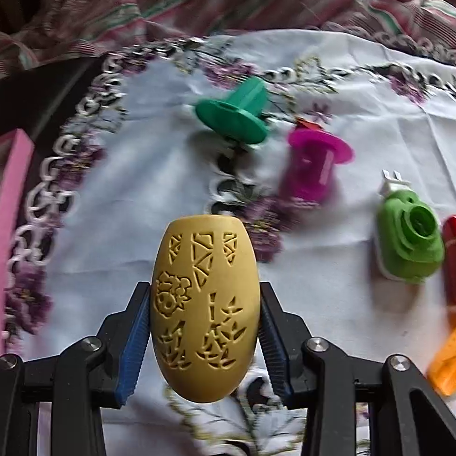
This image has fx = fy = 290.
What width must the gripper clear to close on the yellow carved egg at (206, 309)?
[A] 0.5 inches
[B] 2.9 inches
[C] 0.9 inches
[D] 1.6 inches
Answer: D
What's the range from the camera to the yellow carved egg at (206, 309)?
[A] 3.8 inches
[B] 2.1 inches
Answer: A
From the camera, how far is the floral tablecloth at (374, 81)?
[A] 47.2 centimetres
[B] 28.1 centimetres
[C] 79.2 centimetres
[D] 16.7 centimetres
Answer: B
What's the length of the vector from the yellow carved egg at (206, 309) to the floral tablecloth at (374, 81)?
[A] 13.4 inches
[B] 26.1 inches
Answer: A
